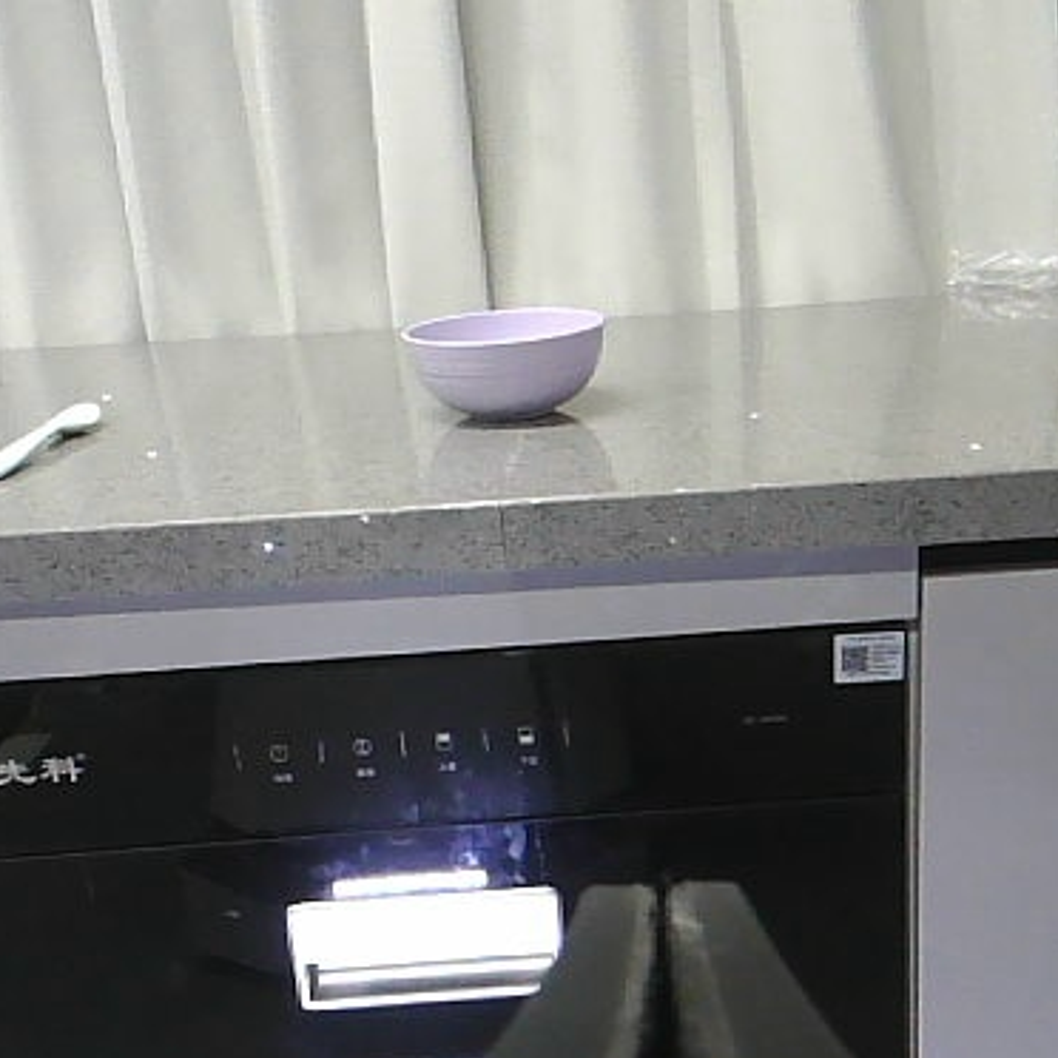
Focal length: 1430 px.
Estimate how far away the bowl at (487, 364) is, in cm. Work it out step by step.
True span ≈ 11.3 cm
Opposite edges: (416, 364), (595, 364)
Span in the image = 595 - 416 = 179 px
Depth = focal length · true span / span in the image = 1430 · 11.3 / 179 = 90.3 cm
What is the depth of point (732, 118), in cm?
130.6
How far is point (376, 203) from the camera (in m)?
1.320
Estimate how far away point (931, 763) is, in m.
0.830
